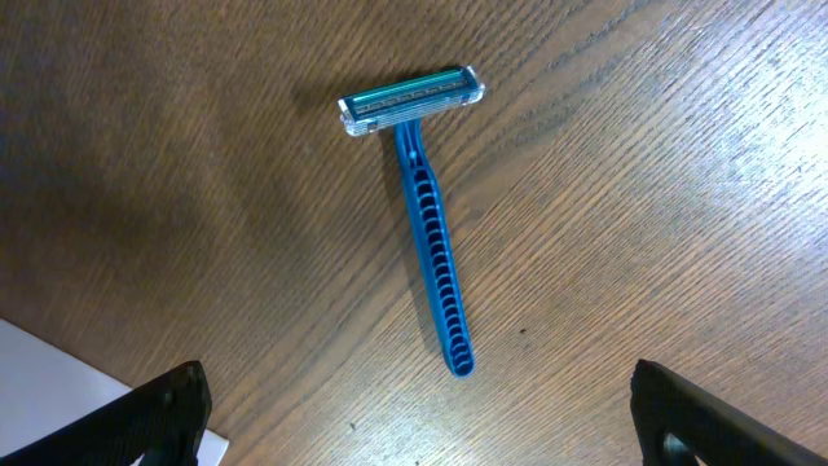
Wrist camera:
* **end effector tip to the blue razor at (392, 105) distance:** 7.4 centimeters
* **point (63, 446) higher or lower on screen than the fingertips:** lower
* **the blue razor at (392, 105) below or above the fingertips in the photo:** above
